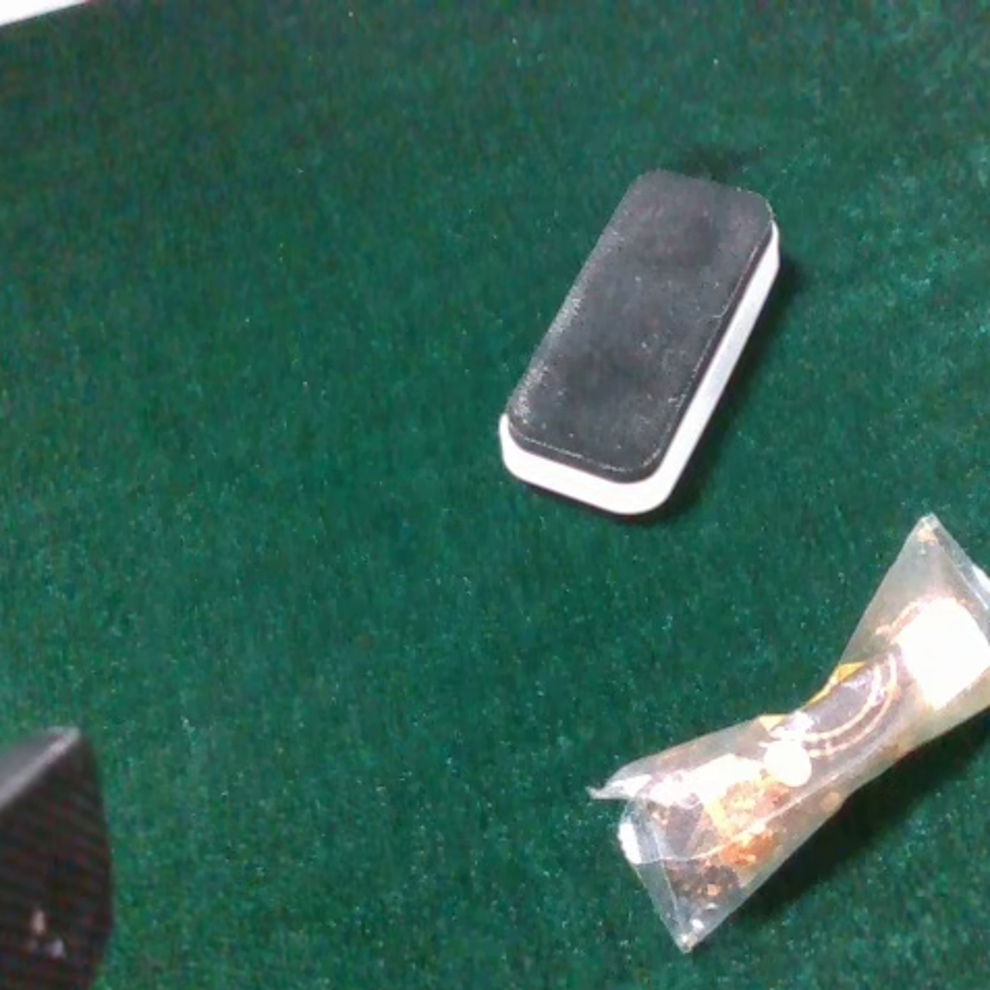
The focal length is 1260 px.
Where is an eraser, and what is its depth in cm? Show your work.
Position in the image: (607, 414)
Opposite edges: (565, 300), (727, 381)
Size in pixels = √((727 − 565)² + (381 − 300)²) = 181 px
Actual size ≈ 6.1 cm
Distance = focal length × actual size / size in pixels = 1260 × 6.1 / 181 = 42.5 cm
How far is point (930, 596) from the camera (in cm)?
35.8
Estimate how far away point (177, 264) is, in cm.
49.5
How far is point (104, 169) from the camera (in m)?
0.53
